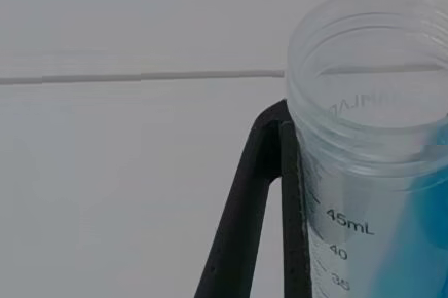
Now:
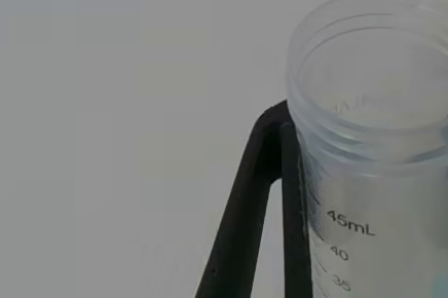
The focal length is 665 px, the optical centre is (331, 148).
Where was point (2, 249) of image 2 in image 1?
out of view
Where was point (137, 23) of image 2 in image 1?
[192, 187]
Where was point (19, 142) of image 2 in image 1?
[64, 289]
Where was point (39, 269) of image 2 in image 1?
out of view
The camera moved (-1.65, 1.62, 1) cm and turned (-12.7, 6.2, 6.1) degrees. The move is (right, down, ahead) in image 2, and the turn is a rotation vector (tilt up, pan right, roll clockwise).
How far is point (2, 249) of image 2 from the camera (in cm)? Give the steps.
Match in image 1: out of view, so can't triangulate
Depth ≈ 29.5 cm
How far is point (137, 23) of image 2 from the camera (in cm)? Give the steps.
Match in image 1: (192, 187)
Lens distortion: small
With the camera's turn undone = (192, 187) rotated by (12.7, -6.2, -6.1) degrees = (110, 57)
Disparity in y = 57 - 23 = 34 px
Pixels from centre = 57 - 148 = -91 px
Depth = (focal length * move down - pixels from centre * move ahead) / disparity = (665 * 1.62 - (-91) * 1) / 34 = (1077.3 - (-91)) / 34 = 1168.3 / 34 = 34.4 cm
